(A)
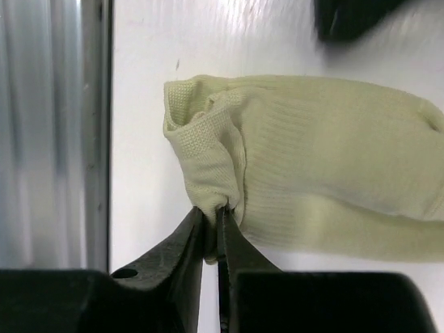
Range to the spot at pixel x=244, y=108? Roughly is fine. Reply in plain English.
Somewhere near 13 cm.
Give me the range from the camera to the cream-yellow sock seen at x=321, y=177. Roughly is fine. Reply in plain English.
I'd say 13 cm.
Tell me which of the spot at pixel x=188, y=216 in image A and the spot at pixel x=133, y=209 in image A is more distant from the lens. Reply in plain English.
It would be the spot at pixel x=133, y=209 in image A.
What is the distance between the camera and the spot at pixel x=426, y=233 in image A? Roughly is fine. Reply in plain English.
Maybe 13 cm.
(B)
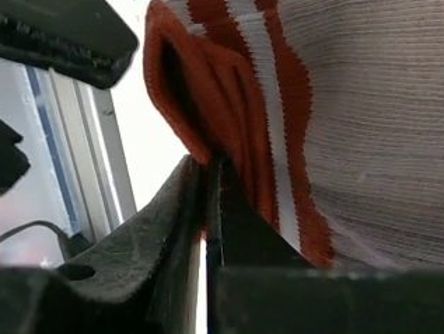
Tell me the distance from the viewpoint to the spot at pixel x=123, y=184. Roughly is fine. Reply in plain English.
Approximately 25 cm.
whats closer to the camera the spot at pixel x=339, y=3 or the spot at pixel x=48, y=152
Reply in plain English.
It looks like the spot at pixel x=339, y=3 is nearer.
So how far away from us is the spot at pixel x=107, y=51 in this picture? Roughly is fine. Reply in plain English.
Looks like 8 cm.
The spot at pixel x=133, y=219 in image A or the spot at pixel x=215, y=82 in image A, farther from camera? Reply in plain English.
The farther one is the spot at pixel x=133, y=219 in image A.
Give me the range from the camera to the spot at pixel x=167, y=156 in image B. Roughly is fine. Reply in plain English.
Estimated at 20 cm.
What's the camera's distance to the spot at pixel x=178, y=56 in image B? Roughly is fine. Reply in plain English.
Maybe 13 cm.
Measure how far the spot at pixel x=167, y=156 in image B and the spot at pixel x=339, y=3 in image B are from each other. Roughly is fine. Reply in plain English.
About 11 cm, straight-line.
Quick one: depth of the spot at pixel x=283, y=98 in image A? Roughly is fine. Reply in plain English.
Around 13 cm.
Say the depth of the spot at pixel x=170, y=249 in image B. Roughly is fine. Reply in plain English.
About 9 cm.
